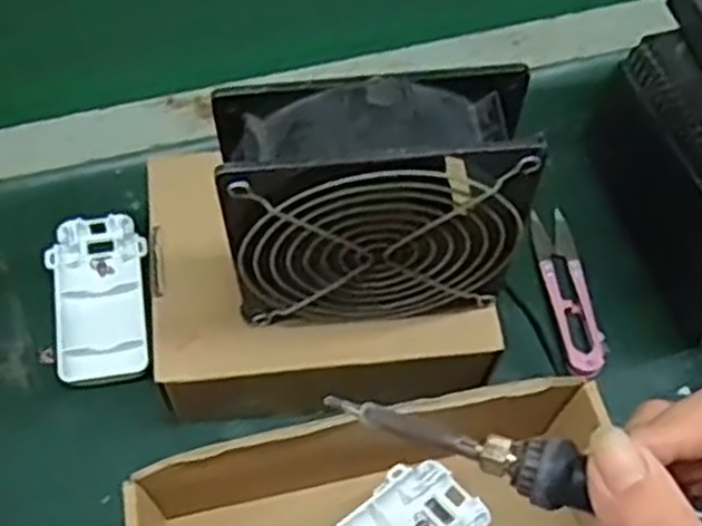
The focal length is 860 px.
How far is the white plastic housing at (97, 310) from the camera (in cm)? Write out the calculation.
Edge pixels: (91, 217), (110, 383)
Real span ≈ 8.9 cm
Span in the image = √((110 - 91)² + (383 - 217)²) = 167 px
Depth = focal length × real span / span in the image = 860 × 8.9 / 167 = 45.8 cm
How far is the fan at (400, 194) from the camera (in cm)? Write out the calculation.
Edge pixels: (215, 171), (542, 169)
Real span ≈ 13.6 cm
Span in the image = √((542 - 215)² + (171 - 169)²) = 327 px
Depth = focal length × real span / span in the image = 860 × 13.6 / 327 = 35.8 cm
